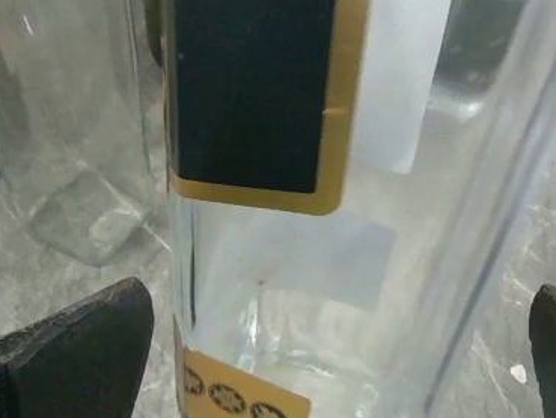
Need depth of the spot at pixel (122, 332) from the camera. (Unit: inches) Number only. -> 5.3
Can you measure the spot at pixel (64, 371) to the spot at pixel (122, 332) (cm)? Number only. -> 2.6
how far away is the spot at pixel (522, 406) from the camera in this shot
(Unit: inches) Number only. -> 12.5
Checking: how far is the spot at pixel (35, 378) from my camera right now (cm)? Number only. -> 10.1
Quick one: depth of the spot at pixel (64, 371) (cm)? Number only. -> 11.0
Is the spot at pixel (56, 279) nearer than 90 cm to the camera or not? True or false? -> True
